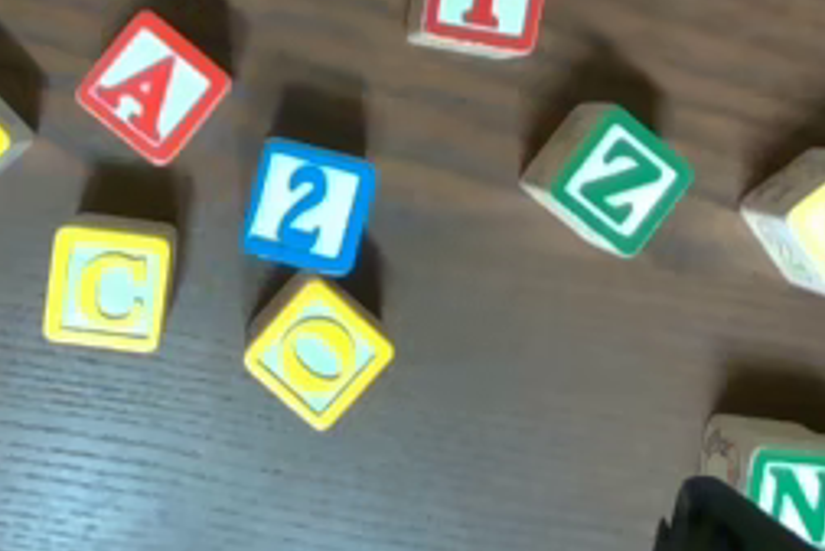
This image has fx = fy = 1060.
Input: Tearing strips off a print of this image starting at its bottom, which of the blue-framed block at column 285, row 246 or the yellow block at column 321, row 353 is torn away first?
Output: The yellow block
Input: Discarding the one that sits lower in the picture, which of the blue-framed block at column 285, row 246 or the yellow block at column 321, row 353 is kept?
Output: The blue-framed block
